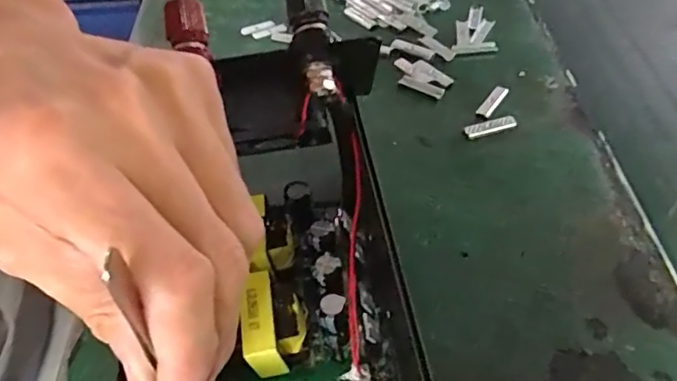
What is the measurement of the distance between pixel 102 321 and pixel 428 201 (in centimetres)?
17.6

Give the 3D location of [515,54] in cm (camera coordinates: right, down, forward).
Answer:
(12.0, -9.2, 36.0)

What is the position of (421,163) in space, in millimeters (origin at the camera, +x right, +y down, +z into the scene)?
(47, -15, 299)

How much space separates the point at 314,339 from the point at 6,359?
0.247 metres

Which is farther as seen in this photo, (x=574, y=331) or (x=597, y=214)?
(x=597, y=214)

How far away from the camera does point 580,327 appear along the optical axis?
0.764 ft

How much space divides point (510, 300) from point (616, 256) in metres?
0.056

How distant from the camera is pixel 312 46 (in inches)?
7.85

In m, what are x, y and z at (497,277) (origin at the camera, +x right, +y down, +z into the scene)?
(0.076, 0.041, 0.253)

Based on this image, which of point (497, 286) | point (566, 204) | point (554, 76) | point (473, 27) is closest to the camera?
point (497, 286)

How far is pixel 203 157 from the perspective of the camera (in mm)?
153

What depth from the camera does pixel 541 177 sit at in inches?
11.33

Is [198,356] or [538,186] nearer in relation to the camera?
[198,356]

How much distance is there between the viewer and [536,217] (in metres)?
0.272

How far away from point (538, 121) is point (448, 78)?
0.064 m

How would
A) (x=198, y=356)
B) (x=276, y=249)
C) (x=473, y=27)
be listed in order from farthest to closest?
1. (x=473, y=27)
2. (x=276, y=249)
3. (x=198, y=356)

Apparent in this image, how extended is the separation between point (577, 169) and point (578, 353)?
0.350 ft

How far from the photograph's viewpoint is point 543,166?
0.293 metres

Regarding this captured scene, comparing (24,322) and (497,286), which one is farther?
(24,322)

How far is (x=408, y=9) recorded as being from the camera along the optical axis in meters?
0.391

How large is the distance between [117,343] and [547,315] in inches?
7.05

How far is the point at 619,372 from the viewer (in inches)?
8.68

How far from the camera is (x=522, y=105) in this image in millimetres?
321
